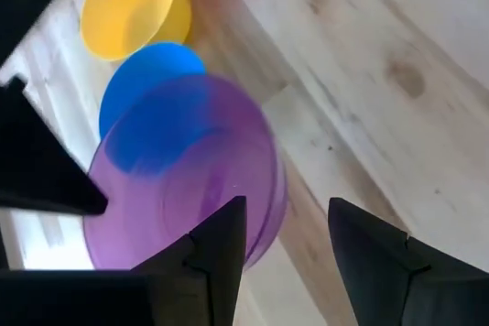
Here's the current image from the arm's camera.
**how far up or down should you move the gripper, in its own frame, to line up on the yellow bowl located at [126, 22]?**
Up 9.3 cm

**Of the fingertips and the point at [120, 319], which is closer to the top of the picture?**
The fingertips

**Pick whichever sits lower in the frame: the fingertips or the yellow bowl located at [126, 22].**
The fingertips

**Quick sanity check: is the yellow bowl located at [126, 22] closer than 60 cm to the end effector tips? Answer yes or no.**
Yes

